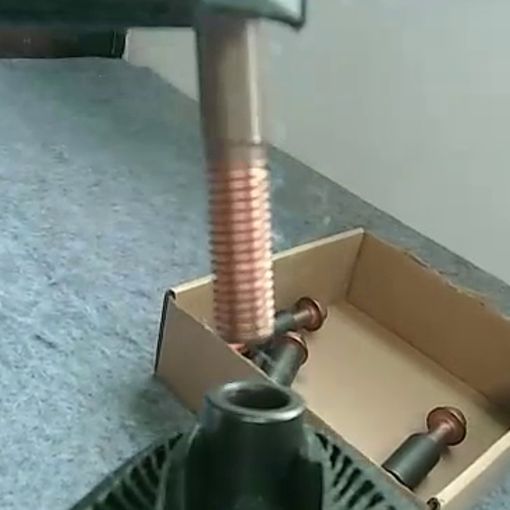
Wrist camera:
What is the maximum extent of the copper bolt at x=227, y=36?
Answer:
I'd guess 0.047 m.
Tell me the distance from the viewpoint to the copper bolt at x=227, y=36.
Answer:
0.087 m or so.
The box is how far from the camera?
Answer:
It's about 0.383 m away.
